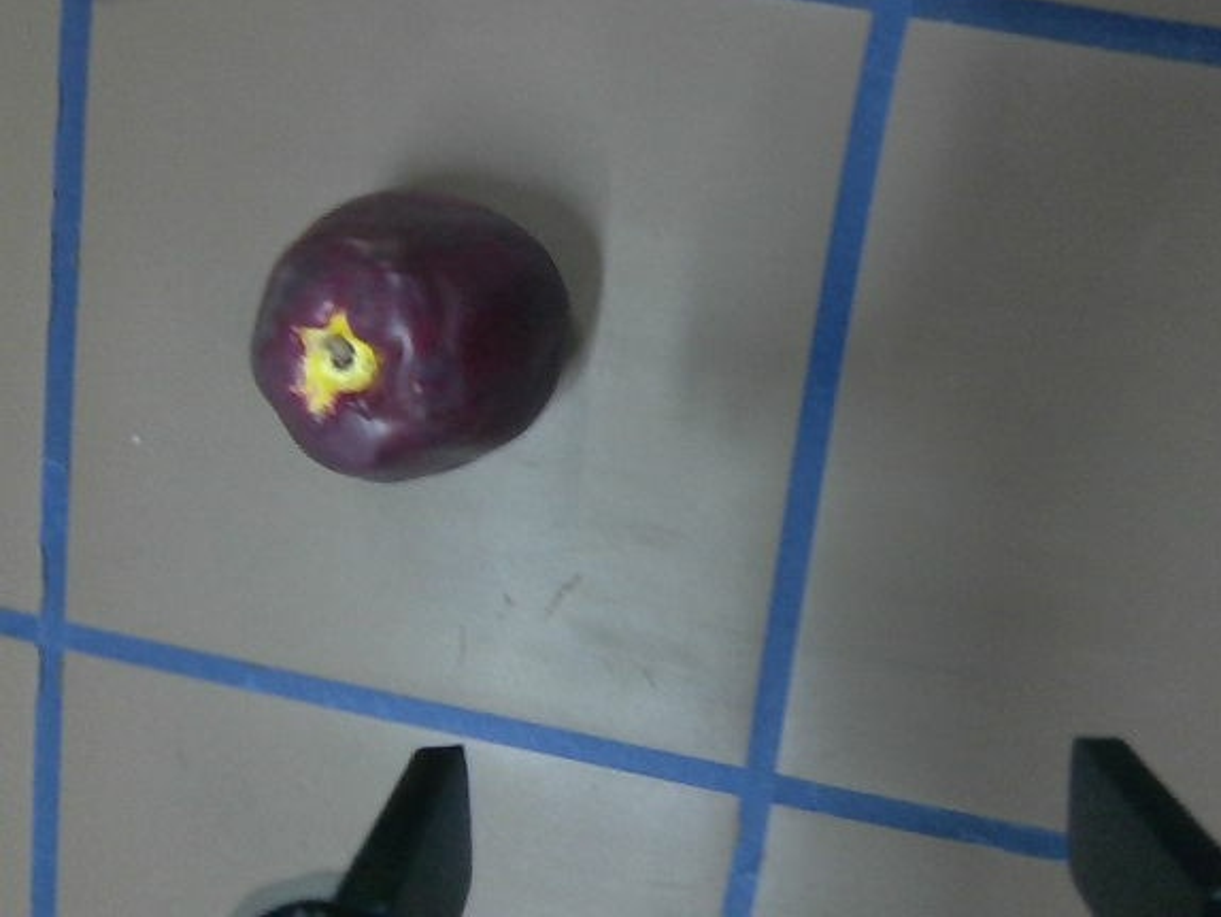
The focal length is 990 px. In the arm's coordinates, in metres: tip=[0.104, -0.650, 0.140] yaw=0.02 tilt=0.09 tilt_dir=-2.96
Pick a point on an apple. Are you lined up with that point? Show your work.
Apple: at (413, 322)
Going straight down, the gripper lands at: (772, 537)
Offset right in the image: about -0.080 m
Offset up in the image: about 0.071 m
Image right, in the arm's axes = (cos(yaw), sin(yaw)) = (cos(0.02), sin(0.02)) = (1.000, 0.020)
Image up, in the arm's axes = (-sin(yaw), cos(yaw)) = (-0.020, 1.000)
Move = offset right * image right + offset up * image up = -0.080 * (1.000, 0.020) + 0.071 * (-0.020, 1.000) = (-0.081, 0.069) m
Goal = tip + move = (0.104, -0.650) + (-0.081, 0.069) = (0.023, -0.581) m
Distance to move = sqrt((-0.081)^2 + 0.069^2) = 0.106 m
Lined up (within 0.02 m)? 0.106 >= 0.02, so no
